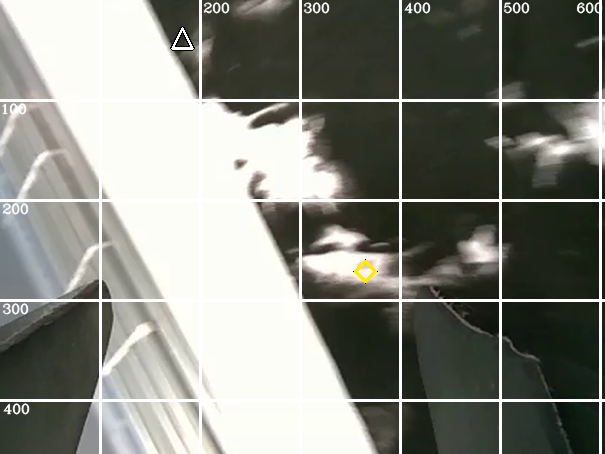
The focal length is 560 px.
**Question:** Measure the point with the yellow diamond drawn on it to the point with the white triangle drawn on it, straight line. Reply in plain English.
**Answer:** About 14.3 centimeters, straight-line.

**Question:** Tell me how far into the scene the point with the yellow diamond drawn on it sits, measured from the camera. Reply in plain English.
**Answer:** I'd say 22.6 centimeters.

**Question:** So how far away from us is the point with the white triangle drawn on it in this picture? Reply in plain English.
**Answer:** I'd say 26.8 centimeters.

